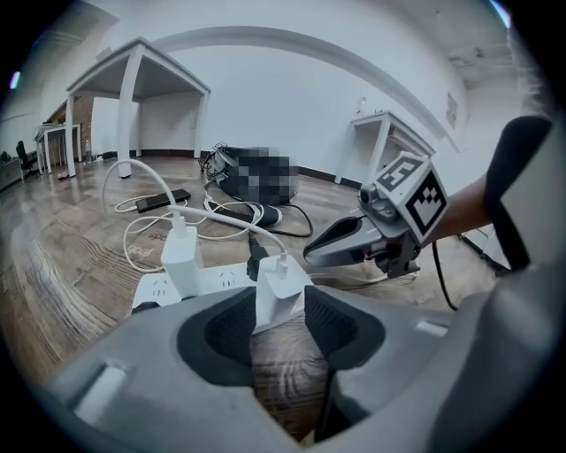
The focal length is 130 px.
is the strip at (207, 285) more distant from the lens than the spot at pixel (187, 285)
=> Yes.
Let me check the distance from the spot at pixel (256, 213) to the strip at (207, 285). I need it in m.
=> Roughly 0.182 m.
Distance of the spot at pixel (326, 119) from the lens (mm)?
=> Roughly 1156 mm.
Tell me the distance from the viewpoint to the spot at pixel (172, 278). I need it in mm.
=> Roughly 92 mm.
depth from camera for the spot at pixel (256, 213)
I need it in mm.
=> Roughly 289 mm.
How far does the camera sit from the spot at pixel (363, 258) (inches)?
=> Roughly 5.7 in.
